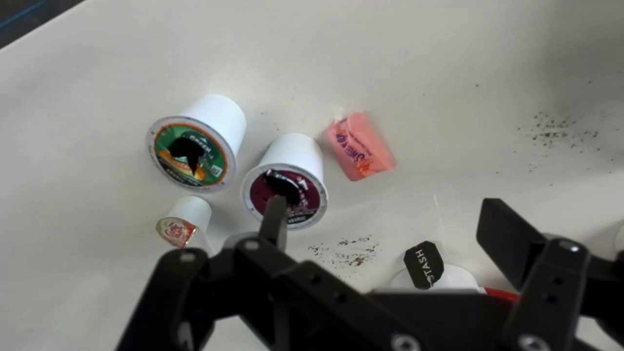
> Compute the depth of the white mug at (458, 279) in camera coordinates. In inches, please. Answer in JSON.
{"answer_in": 10.9}
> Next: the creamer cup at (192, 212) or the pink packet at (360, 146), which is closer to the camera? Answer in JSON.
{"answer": "pink packet"}
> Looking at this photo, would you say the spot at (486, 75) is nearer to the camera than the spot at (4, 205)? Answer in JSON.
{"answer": true}
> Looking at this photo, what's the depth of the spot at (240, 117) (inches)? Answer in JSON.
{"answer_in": 8.6}
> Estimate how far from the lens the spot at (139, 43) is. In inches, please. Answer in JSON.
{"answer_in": 8.2}
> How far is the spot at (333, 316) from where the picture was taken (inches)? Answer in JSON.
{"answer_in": 3.1}
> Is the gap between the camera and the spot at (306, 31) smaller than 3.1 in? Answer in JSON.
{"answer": false}
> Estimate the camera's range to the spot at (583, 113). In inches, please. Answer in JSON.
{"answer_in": 7.9}
